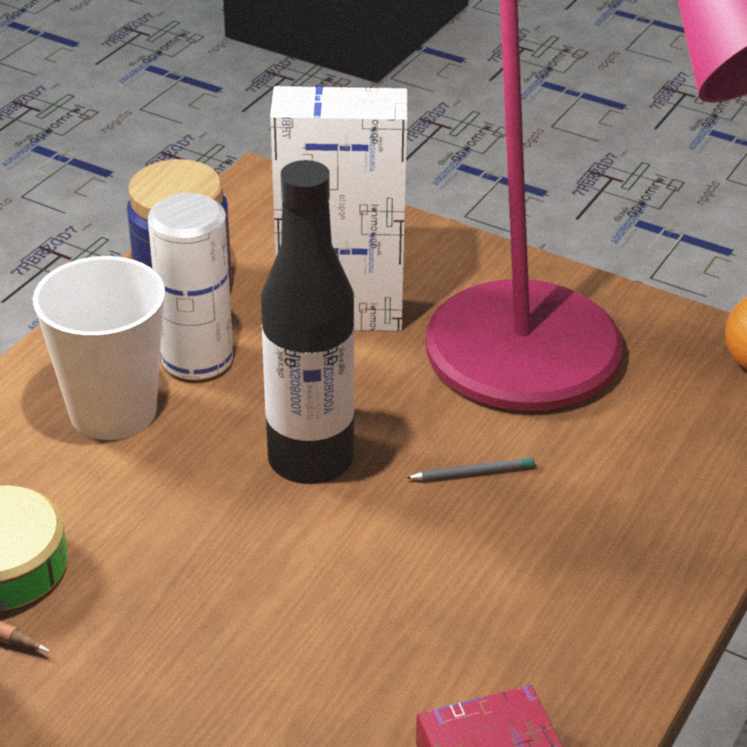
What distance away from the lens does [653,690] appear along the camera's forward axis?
990mm

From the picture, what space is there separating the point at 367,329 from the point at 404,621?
29.3 centimetres

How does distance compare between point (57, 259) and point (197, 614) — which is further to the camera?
point (57, 259)

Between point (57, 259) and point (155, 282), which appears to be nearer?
point (155, 282)

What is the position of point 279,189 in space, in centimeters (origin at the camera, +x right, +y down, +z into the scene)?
(-6.7, -13.1, 117.5)

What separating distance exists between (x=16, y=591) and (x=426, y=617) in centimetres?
25.5

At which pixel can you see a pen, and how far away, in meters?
[473,469], 1.129 meters

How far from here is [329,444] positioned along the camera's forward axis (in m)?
1.11

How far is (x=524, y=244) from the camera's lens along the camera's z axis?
46.75 inches

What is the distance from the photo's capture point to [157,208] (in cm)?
114.3

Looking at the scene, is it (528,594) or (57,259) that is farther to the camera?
(57,259)

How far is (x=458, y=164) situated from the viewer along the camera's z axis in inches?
108.40

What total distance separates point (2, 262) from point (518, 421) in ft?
5.00

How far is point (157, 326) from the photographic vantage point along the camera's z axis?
1.12 metres

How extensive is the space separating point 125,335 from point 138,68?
6.533 feet

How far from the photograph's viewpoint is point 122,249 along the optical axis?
8.394 feet

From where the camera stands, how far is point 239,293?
1290mm

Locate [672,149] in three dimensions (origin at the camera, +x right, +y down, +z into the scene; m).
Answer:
(0.507, -0.380, 2.798)

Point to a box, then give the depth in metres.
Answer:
[358, 184], 1.171 metres
